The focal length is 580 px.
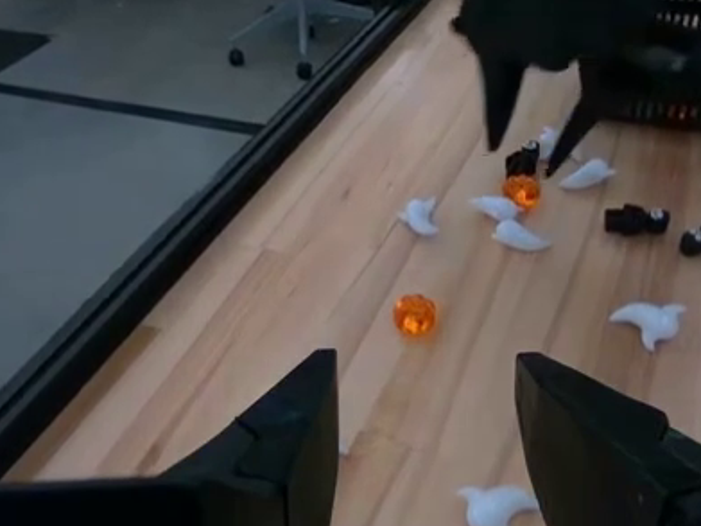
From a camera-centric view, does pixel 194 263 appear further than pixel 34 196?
No

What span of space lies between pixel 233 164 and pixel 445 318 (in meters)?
0.197

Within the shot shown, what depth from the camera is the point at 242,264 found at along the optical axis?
1.212ft

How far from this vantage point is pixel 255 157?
423mm

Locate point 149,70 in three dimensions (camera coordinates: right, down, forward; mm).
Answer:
(-893, -858, 2705)

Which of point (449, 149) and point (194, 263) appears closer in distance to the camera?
point (194, 263)

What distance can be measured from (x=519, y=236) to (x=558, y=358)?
82 mm

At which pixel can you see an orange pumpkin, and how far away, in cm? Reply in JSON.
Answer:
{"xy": [415, 316], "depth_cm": 30.2}

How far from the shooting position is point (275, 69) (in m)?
2.516

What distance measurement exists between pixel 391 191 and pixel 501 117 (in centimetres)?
9.6

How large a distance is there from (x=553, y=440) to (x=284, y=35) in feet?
9.445

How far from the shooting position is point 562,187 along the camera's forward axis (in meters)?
0.361

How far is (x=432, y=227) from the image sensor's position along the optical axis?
13.91 inches

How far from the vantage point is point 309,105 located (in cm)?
46.3

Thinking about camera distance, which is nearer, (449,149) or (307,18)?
(449,149)

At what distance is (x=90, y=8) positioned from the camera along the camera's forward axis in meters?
3.434

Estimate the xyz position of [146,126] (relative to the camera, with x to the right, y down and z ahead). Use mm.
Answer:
(-788, -528, 2342)

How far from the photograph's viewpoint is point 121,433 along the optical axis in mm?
297
